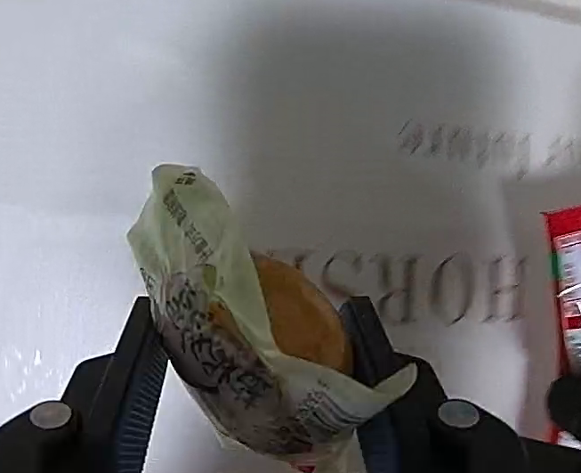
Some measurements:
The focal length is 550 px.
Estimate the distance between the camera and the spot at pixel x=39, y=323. About 207 mm from the camera.
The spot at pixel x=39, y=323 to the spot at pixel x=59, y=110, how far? ~90 mm
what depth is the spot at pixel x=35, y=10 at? Depth: 205 mm.
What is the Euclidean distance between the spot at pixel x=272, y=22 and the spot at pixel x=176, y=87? About 51 mm, straight-line.
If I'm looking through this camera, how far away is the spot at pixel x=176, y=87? Close to 218 mm.
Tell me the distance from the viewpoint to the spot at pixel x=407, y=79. Its depth is about 236 mm.
